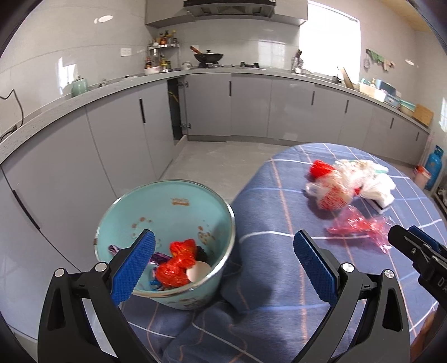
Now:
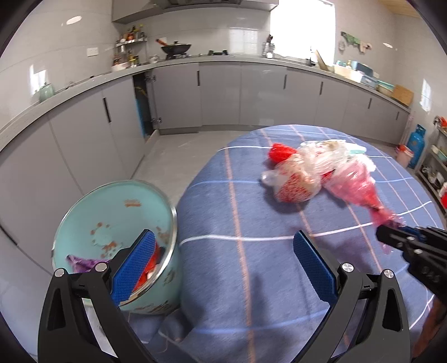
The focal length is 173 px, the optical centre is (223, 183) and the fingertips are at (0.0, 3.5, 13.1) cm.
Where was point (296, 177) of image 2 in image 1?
[336, 189]
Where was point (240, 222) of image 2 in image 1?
[292, 223]
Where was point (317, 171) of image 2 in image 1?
[351, 185]
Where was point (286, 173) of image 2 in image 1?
[328, 186]
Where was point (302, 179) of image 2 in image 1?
[340, 191]
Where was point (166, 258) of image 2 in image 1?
[228, 250]
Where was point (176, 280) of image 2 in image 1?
[222, 274]
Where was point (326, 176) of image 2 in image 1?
[356, 190]
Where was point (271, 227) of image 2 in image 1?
[314, 228]
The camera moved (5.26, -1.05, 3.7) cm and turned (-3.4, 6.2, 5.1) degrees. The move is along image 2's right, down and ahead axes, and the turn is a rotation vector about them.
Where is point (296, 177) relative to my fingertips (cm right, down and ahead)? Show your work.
Match in image 1: (336, 189)
Lens distortion: too large to triangulate
Estimated depth ≈ 18.6 cm
Right of the camera ≈ 8.3 cm
Down from the camera ≈ -0.7 cm
From the fingertips = (right, down, depth) − fingertips = (8.3, -0.7, 18.6) − (0.0, 3.5, 13.1) = (8.3, -4.2, 5.5) cm
Between the fingers? no
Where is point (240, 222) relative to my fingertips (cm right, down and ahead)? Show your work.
Match in image 1: (292, 223)
Lens distortion: too large to triangulate
Estimated depth ≈ 18.7 cm
Right of the camera = (x − centre x) × depth / focal length = (240 − 223) × 18.7 / 173 = 1.8 cm
Down from the camera = (y − centre y) × depth / focal length = (222 − 183) × 18.7 / 173 = 4.2 cm
From the fingertips = (right, down, depth) − fingertips = (1.8, 4.2, 18.7) − (0.0, 3.5, 13.1) = (1.8, 0.7, 5.6) cm
Between the fingers? no
